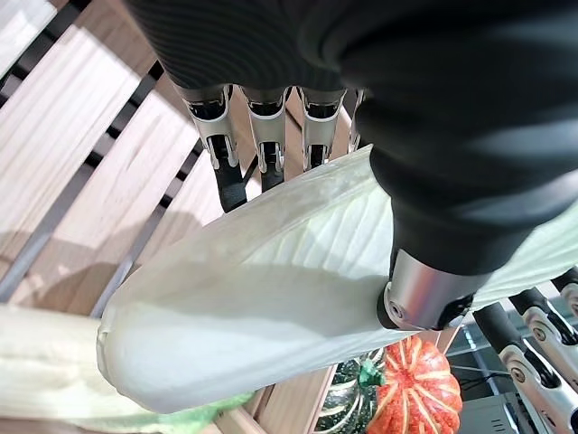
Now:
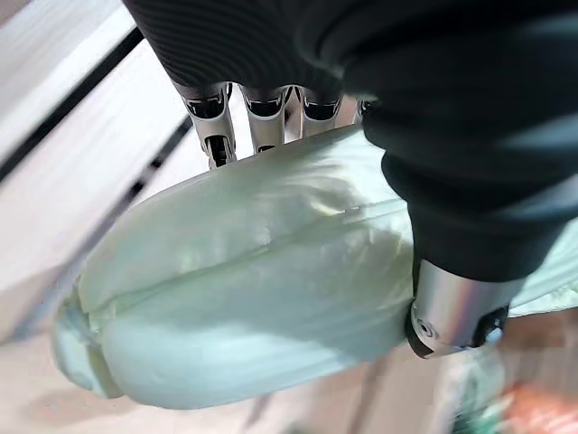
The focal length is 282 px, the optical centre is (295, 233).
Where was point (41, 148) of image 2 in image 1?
out of view
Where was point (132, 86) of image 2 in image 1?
[42, 81]
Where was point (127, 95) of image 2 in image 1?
[38, 92]
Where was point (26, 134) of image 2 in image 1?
out of view
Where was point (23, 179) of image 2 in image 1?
out of view
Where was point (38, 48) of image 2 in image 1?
out of view
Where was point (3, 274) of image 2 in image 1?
out of view
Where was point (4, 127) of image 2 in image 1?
out of view
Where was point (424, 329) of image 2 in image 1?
on the gripper
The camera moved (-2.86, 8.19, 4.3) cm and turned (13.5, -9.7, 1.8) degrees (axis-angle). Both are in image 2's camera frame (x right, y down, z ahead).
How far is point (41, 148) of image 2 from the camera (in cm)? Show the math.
In image 1: out of view, so can't triangulate
Depth by eye ~ 24.9 cm
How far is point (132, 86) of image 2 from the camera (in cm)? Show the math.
In image 1: (42, 81)
Lens distortion: small
With the camera's turn undone = (42, 81) rotated by (-13.5, 9.7, -1.8) degrees = (130, 176)
Parallax in y = 176 - 86 = 90 px
Pixels from centre = 176 - 233 = -57 px
Depth = (focal length * move down - pixels from centre * move ahead) / parallax = (282 * 8.19 - (-57) * 4.3) / 90 = (2309.58 - (-245.1)) / 90 = 2554.68 / 90 = 28.4 cm
